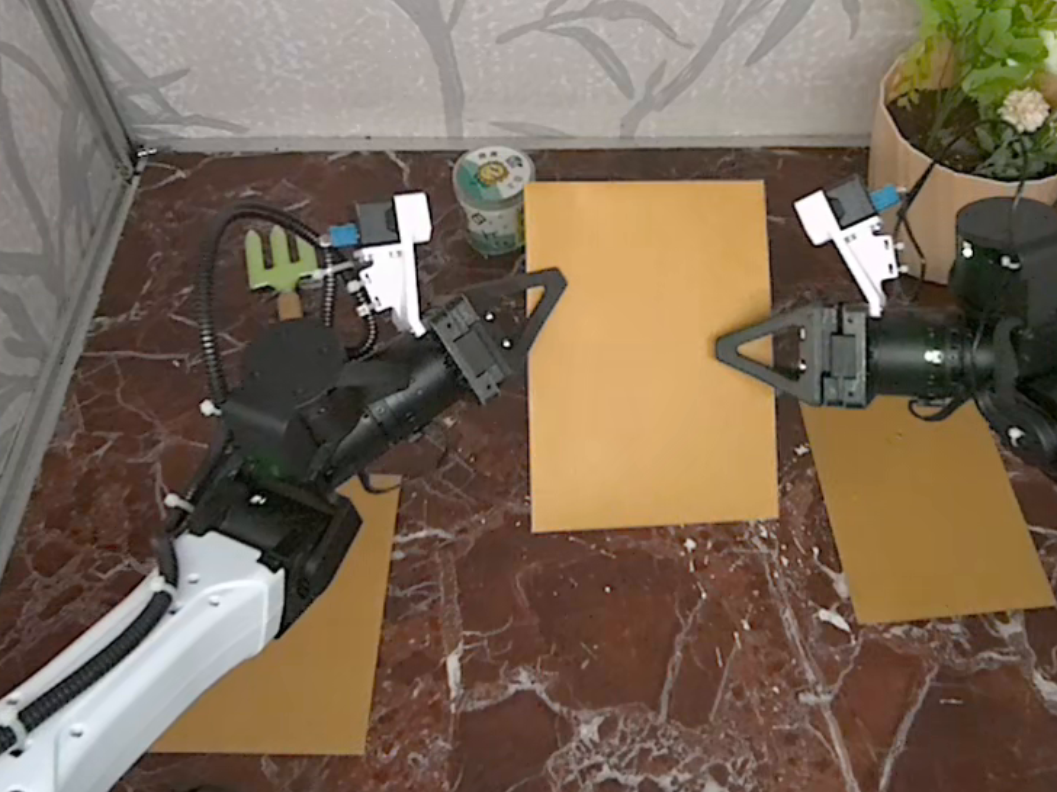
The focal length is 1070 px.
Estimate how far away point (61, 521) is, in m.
0.943
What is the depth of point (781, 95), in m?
1.219
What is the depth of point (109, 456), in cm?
98.6
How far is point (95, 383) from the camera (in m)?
1.035
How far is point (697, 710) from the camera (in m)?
0.841
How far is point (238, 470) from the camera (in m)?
0.642
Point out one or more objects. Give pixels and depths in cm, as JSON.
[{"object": "green artificial plant", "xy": [1006, 21], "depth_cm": 92.6}, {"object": "small labelled tin can", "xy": [492, 182], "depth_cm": 108.6}]
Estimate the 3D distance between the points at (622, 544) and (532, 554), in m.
0.079
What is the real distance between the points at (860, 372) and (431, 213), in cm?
28.5
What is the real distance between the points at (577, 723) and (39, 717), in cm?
46.8
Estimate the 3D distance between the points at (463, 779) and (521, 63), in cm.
71.2
